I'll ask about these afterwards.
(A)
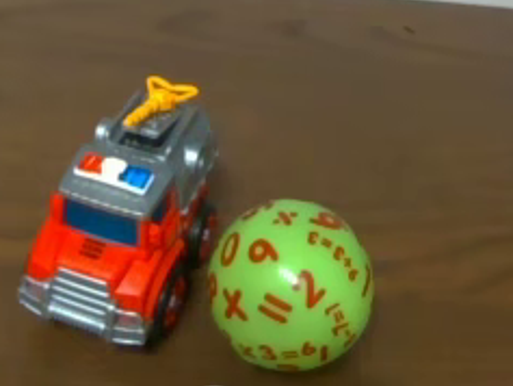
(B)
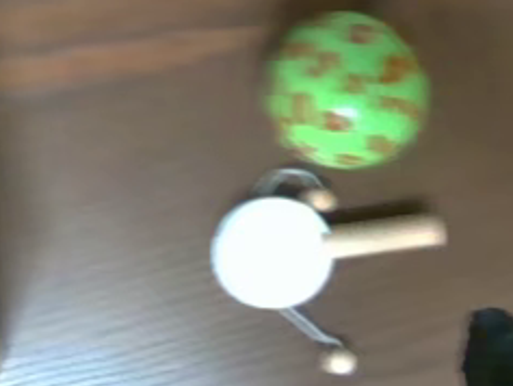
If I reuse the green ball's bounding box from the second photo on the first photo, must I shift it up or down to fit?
Down
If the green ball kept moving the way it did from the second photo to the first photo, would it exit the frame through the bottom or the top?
The bottom
